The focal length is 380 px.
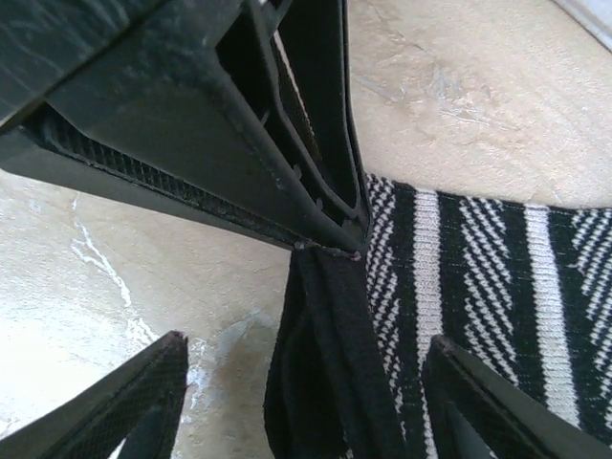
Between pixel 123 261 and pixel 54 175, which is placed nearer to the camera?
pixel 54 175

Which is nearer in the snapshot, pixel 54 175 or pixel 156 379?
pixel 54 175

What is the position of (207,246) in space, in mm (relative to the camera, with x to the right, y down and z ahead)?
(-32, 6, 126)

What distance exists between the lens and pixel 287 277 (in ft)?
0.407

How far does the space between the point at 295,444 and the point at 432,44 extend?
0.157m

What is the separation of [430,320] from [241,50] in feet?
0.355

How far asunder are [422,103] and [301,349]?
0.341 feet

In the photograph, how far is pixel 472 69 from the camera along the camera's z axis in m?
0.154

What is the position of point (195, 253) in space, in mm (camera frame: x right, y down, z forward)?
(-36, 9, 125)

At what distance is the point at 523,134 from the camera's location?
149 mm

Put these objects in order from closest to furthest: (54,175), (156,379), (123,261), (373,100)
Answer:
(54,175) < (156,379) < (123,261) < (373,100)

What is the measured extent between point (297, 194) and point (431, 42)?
13.1 cm

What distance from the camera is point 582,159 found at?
148 mm

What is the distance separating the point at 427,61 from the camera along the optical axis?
15.3 centimetres

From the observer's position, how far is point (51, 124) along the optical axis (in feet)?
0.157

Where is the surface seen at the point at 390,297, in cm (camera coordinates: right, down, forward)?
(2.9, 2.3, 12.5)

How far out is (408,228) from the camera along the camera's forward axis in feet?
0.437

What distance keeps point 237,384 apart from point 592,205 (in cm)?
14.6

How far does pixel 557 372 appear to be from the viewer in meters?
0.125

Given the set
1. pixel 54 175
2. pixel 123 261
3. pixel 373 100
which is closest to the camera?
pixel 54 175

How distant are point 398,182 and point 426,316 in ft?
0.159

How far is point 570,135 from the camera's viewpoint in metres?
0.151
